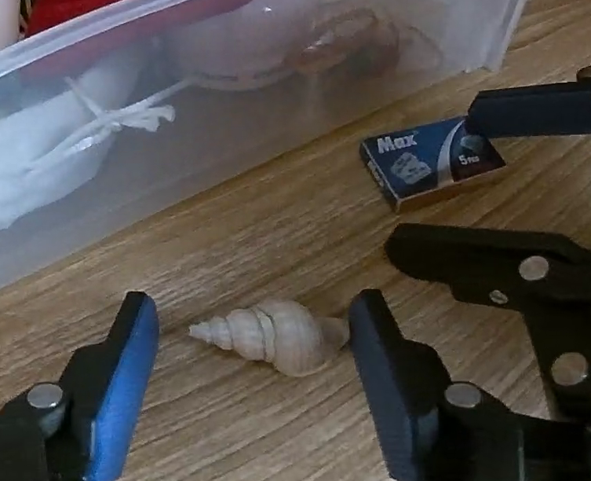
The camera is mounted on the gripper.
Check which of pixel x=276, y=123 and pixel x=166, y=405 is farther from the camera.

Pixel x=276, y=123

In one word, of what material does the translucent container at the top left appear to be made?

Plastic

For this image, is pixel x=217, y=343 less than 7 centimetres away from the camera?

No

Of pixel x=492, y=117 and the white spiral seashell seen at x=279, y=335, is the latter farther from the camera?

No

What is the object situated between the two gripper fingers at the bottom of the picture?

It is a pale spiral seashell.

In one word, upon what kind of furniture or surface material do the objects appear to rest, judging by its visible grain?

Wood

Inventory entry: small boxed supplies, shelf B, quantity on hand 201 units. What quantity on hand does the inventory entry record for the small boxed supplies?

The entry records a quantity on hand of 201 units.

